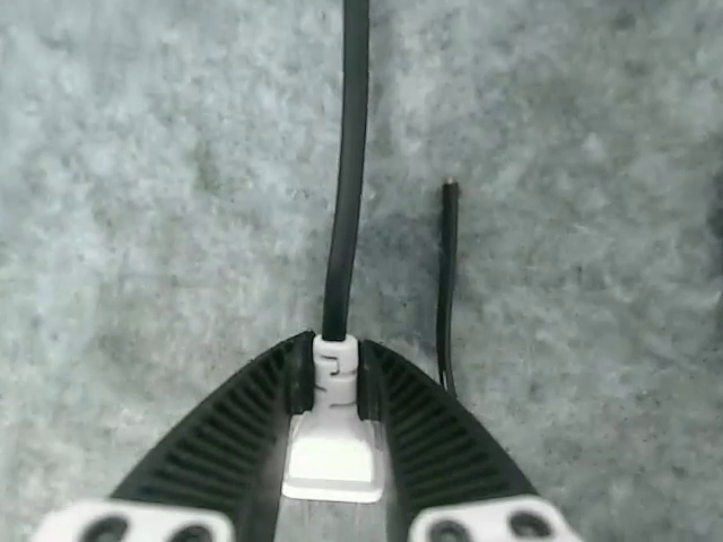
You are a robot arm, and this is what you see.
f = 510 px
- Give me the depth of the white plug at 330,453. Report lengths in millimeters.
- 126 mm
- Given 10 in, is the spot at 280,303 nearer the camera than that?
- Yes
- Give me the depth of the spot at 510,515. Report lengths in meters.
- 0.073 m
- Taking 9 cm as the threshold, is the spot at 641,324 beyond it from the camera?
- Yes
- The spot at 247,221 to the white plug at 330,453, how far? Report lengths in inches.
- 2.4 in
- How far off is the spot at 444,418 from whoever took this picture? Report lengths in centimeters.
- 9.9 cm
